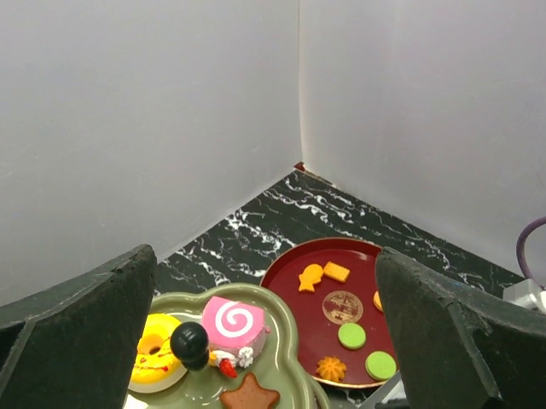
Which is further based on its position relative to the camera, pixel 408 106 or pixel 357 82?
pixel 357 82

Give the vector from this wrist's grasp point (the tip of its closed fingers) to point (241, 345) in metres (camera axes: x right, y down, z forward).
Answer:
(-0.023, 0.101, 0.164)

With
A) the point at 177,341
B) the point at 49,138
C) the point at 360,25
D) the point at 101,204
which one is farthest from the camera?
the point at 360,25

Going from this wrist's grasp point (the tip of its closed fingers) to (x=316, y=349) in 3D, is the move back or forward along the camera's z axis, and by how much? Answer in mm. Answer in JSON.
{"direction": "forward", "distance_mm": 443}

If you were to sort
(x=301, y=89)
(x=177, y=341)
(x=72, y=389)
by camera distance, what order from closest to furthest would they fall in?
(x=72, y=389), (x=177, y=341), (x=301, y=89)

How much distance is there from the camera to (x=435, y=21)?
605mm

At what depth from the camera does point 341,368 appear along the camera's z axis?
0.558 metres

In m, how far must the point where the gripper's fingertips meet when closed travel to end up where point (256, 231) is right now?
0.667

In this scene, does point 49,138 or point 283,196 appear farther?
point 283,196

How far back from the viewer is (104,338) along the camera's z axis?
103 millimetres

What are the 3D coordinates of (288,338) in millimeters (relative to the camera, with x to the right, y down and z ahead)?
(14, 123, 336)

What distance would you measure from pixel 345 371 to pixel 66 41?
631mm

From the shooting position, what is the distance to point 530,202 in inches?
25.20

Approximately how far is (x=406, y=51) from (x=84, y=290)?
704 mm

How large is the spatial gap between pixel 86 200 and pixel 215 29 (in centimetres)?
37.9

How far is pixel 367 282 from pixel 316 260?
0.108m

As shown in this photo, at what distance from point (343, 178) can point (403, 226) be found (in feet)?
0.661

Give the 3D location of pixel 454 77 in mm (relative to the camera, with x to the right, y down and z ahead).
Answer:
(309, -216, 628)

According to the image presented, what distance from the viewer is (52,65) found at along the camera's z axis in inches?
20.01

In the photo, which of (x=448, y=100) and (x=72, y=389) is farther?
(x=448, y=100)

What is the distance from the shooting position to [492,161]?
65.1 cm

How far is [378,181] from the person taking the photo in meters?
0.863

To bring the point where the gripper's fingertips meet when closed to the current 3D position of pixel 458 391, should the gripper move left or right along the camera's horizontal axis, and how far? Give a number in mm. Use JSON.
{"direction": "right", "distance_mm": 46}

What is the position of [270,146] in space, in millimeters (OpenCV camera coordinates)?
(-5, -140, 902)

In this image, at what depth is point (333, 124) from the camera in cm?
87.1

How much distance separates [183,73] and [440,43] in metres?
0.443

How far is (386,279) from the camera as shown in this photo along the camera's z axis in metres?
0.137
